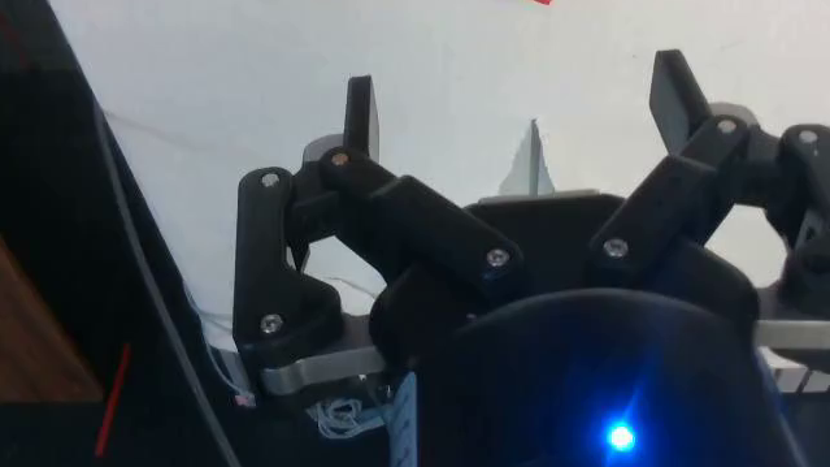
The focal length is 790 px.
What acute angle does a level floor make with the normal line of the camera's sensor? around 40 degrees
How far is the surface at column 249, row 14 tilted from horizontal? around 0 degrees
